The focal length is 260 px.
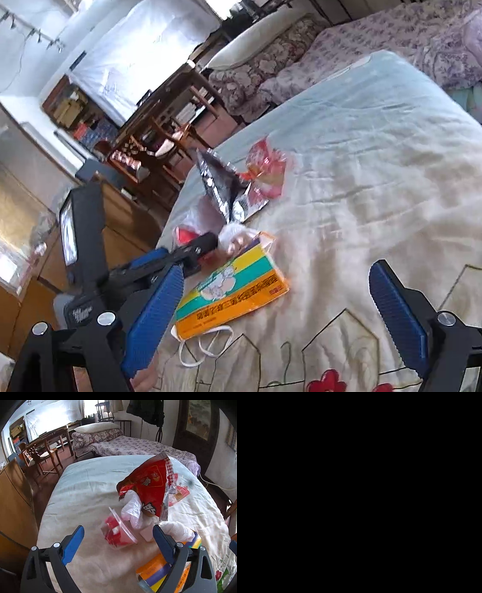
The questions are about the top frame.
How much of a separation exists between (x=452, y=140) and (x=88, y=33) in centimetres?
416.1

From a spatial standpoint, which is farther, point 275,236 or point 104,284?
point 275,236

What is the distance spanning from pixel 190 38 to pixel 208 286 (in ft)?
12.005

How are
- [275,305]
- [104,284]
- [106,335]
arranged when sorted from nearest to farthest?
[106,335] < [104,284] < [275,305]

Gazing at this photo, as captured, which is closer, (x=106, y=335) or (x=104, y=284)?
(x=106, y=335)

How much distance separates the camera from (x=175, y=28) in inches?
116.58

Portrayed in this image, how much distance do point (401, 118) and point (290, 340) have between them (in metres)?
0.223

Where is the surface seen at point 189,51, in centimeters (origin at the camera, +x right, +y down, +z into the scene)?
(-75.0, -192.3, 310.8)

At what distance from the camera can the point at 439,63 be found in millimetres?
410

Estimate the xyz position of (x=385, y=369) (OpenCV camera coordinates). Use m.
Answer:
(0.076, 0.098, 0.106)

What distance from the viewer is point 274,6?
171.0cm

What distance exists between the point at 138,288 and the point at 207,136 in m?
2.653

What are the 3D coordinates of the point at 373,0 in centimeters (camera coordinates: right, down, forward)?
(74.2, -118.8, 109.2)

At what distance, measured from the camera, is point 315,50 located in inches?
50.63

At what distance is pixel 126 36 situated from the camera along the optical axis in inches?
111.46

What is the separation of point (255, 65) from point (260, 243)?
1373mm

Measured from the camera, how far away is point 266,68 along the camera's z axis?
1336mm

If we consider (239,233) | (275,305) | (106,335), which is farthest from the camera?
(239,233)

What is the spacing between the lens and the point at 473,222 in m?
0.112

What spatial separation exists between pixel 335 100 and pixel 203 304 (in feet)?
0.977

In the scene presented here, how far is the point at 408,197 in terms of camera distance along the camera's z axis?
0.163 m

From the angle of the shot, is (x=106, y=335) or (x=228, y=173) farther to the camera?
(x=228, y=173)

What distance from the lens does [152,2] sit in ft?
9.061
